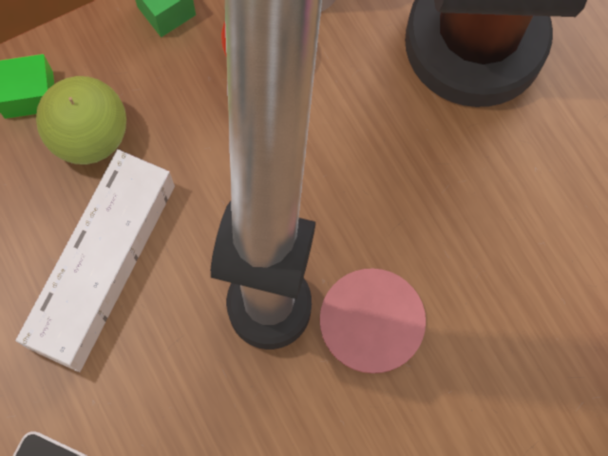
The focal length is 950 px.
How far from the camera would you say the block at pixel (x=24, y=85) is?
I'd estimate 827 millimeters.

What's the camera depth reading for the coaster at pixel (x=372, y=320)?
It's about 801 millimeters away.

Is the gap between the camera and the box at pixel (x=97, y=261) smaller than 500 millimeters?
No.

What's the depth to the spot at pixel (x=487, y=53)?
The depth is 817 millimeters.

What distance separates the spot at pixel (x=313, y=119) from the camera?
The camera is 858 millimeters from the spot at pixel (x=313, y=119).

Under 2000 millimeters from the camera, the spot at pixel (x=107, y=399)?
Yes.

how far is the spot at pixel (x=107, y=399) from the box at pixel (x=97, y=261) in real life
It comes to 114 millimeters.

